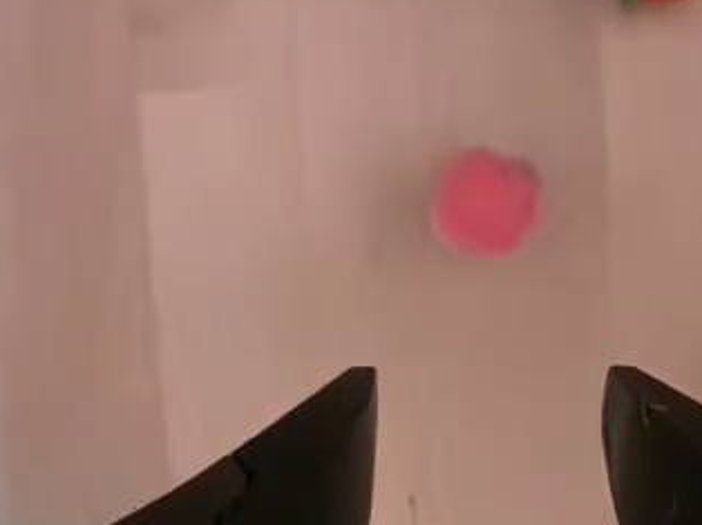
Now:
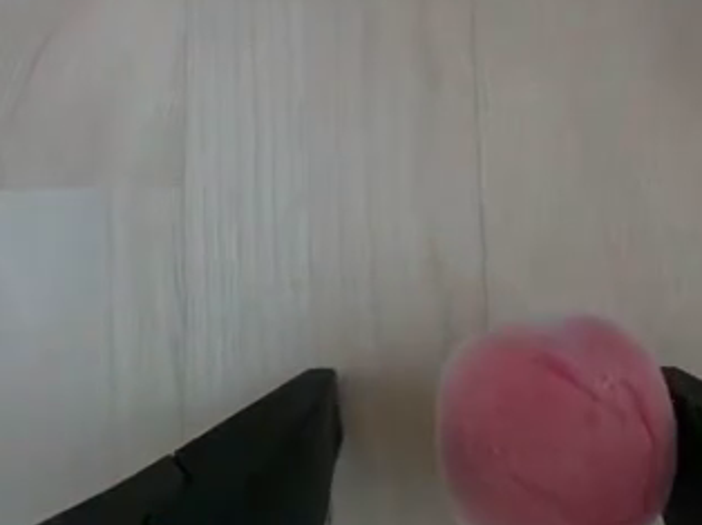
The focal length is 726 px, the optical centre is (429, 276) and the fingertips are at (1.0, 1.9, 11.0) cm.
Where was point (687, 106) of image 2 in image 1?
[562, 28]
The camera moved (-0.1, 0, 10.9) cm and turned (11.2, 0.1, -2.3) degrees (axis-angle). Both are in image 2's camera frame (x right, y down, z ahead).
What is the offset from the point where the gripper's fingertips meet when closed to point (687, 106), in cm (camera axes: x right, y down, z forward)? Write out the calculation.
In image 1: (562, 28)
Lens distortion: small
With the camera's turn undone = (562, 28) rotated by (-11.2, -0.1, 2.3) degrees = (561, 184)
Parallax in x = 561 - 687 = -126 px
Pixels from centre = 561 - 429 = 132 px
Depth = (focal length × move right - pixels from centre × move ahead) / parallax = (726 × (-0.1) - 132 × 10.9) / (-126) = (-72.6 - 1438.8) / (-126) = -1511.4 / (-126) = 12.0 cm
Right of the camera = (x - centre x) × depth / focal length = (687 - 429) × 12.0 / 726 = 4.3 cm
Down from the camera = (y - centre y) × depth / focal length = (106 - 276) × 12.0 / 726 = -2.8 cm
From the fingertips = (right, down, depth) - fingertips = (4.3, -2.8, 12.0) - (1.0, 1.9, 11.0) = (3.3, -4.7, 1.0) cm
Between the fingers? no
